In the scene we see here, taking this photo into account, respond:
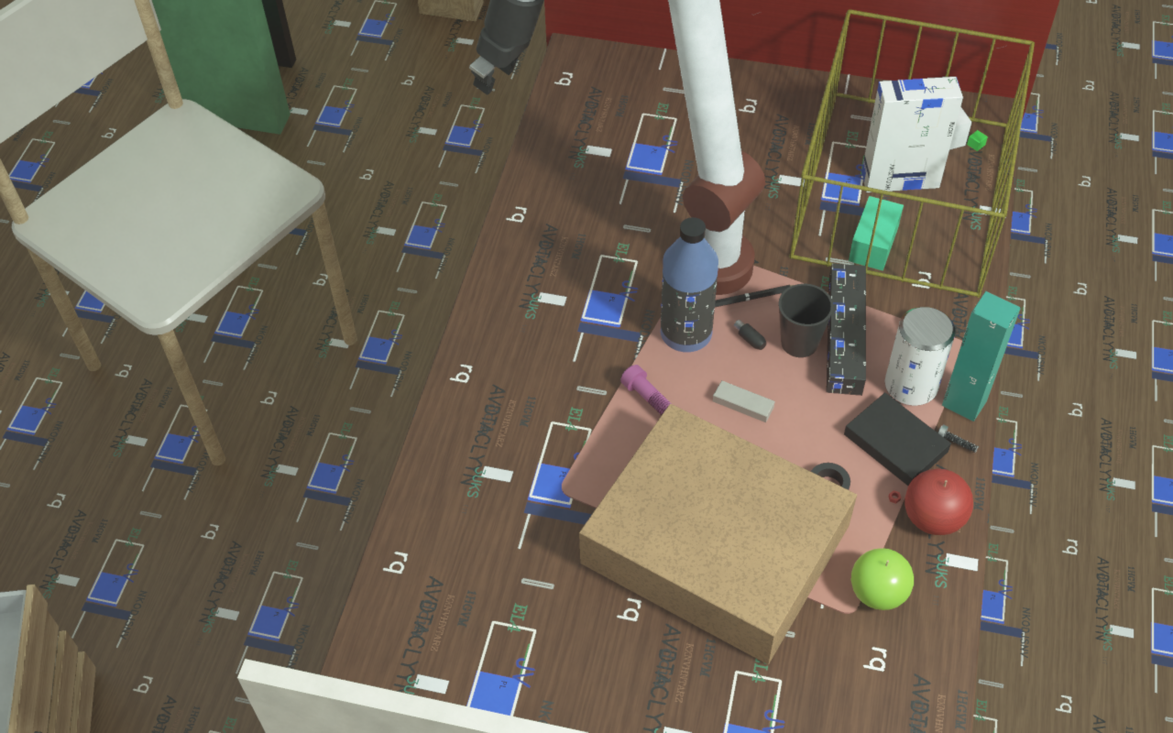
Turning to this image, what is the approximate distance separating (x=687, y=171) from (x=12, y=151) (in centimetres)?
204.2

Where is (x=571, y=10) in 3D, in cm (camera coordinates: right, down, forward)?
(-2.3, -53.6, 216.8)

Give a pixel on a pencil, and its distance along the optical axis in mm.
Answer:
(750, 296), 1884 mm

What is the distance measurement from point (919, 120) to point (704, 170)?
34.0cm

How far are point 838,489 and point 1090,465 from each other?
1396 millimetres

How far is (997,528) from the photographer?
2757 mm

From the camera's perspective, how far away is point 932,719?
5.087 feet

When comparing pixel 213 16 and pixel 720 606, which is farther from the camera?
pixel 213 16

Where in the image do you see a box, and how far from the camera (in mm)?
[980, 355], 1679 mm

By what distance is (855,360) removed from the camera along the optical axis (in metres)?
1.788

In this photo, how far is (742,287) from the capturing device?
1.898 m

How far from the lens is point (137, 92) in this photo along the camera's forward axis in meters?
3.514

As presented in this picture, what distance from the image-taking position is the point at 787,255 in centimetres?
194.0

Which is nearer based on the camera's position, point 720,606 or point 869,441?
point 720,606

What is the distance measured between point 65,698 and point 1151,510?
2.019 meters

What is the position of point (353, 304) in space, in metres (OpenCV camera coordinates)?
(-0.504, -0.134, 3.110)

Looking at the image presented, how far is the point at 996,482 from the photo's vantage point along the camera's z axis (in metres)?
2.818

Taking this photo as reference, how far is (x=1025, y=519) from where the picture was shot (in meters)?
2.767

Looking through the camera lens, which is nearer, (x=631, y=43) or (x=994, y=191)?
(x=994, y=191)
